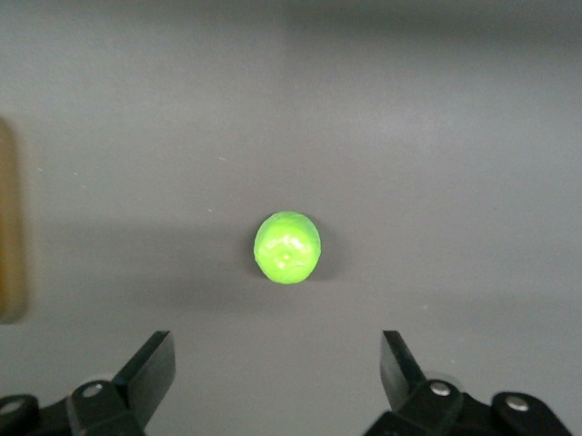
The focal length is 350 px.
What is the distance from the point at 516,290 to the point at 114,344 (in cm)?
51.7

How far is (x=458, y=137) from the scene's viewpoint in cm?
40.4

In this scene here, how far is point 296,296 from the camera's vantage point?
1.441ft

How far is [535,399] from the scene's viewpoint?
95 millimetres

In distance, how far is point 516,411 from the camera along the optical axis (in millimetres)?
91

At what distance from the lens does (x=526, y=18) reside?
38.2 centimetres

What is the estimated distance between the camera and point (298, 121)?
0.40 meters

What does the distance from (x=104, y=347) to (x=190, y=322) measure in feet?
0.40

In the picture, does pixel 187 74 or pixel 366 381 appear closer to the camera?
pixel 187 74

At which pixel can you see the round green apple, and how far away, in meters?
(286, 247), 0.348 meters

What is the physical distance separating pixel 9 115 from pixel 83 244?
0.17 m

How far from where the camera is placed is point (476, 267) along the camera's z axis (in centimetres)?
43.0

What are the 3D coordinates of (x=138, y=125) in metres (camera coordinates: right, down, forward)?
(-0.179, -0.109, 0.406)

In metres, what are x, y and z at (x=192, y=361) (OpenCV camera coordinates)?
(-0.131, 0.186, 0.456)

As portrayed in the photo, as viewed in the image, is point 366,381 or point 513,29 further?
point 366,381

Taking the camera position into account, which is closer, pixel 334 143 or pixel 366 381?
pixel 334 143

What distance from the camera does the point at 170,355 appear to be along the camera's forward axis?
14.6cm

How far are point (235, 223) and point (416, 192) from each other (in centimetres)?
21.9
